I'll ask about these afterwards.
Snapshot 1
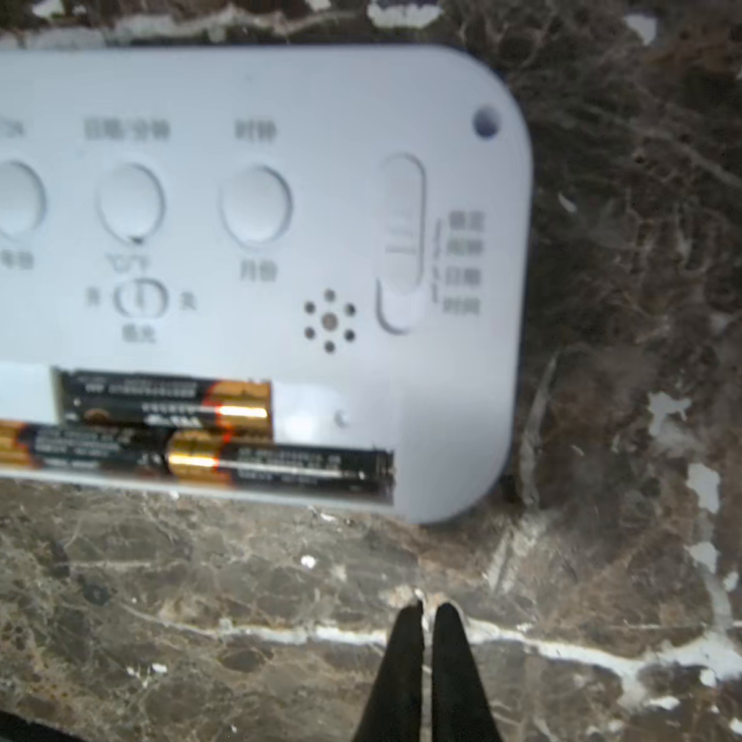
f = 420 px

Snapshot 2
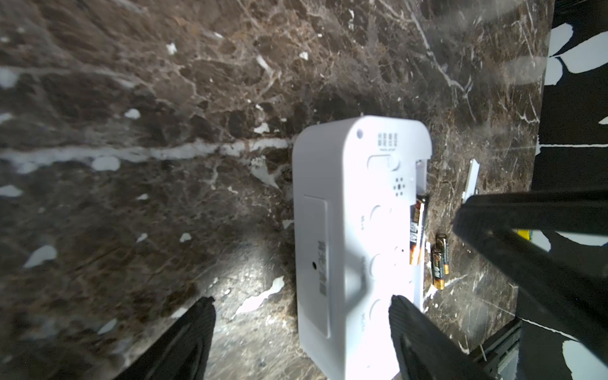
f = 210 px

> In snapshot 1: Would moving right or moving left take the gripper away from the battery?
right
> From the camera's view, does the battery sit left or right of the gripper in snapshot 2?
right
